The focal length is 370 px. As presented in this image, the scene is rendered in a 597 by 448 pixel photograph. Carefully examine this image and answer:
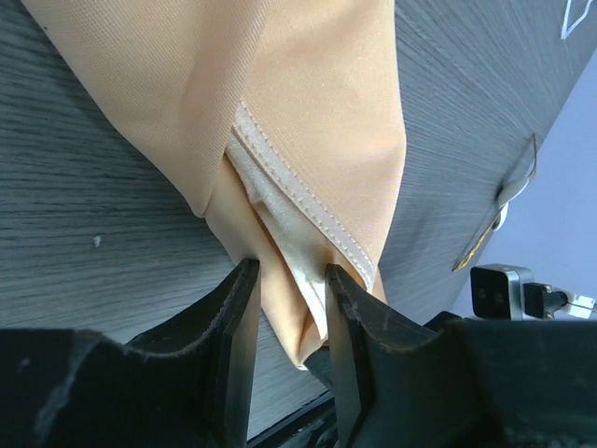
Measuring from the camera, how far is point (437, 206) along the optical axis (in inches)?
12.76

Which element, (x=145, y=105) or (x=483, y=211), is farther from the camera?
(x=483, y=211)

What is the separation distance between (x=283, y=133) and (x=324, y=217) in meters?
0.03

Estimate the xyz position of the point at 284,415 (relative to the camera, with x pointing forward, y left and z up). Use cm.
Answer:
(29.6, 1.2, -15.4)

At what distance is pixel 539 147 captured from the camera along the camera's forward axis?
53.0cm

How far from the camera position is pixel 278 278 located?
15.2 centimetres

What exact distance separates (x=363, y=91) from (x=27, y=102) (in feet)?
0.30

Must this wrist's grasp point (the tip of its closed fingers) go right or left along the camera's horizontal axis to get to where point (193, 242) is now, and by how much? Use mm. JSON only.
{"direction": "left", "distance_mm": 37}

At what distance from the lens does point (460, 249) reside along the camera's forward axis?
0.47 metres

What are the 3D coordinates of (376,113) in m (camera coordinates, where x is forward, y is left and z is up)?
(0.125, -0.026, 0.038)

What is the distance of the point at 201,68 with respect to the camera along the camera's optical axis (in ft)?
0.28

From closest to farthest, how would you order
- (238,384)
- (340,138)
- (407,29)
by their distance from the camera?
(238,384)
(340,138)
(407,29)

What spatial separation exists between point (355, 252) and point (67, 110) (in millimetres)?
92

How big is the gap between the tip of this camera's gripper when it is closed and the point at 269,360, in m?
0.11

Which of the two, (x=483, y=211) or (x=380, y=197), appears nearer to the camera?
(x=380, y=197)

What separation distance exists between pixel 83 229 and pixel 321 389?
27.9 cm

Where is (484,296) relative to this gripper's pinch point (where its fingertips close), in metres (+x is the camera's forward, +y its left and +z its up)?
(0.127, -0.144, -0.035)

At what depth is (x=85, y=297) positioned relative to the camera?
11.8 centimetres

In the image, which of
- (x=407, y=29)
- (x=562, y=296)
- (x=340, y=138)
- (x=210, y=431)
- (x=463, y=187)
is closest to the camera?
(x=210, y=431)

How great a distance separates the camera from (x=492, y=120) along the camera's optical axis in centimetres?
32.4

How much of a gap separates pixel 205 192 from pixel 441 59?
175 mm

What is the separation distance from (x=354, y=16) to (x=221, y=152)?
2.50 inches

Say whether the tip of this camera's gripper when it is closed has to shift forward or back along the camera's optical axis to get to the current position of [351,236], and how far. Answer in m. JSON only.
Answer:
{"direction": "back", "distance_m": 0.027}

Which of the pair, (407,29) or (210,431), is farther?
(407,29)

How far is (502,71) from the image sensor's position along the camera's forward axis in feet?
0.94

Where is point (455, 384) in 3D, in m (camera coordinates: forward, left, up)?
(0.038, -0.016, -0.017)

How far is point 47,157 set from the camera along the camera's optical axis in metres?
0.09
